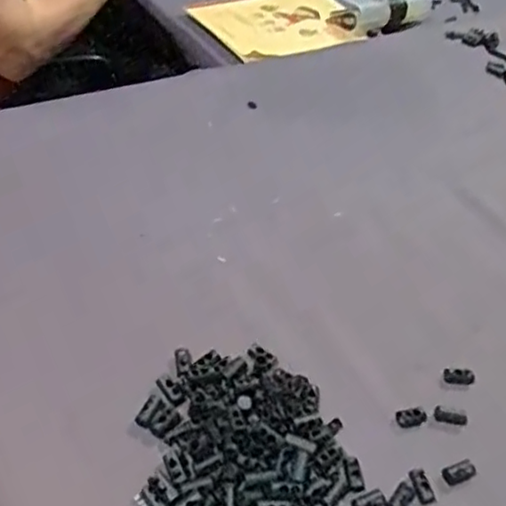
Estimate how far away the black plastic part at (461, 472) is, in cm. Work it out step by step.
Opposite edges: (443, 479), (474, 466)
Actual size ≈ 2.0 cm
Size in the image = √((474 - 443)² + (479 - 466)²) = 34 px
Focal length ≈ 650 px
Distance from the camera = focal length · actual size / size in the image = 650 · 2.0 / 34 = 38.2 cm
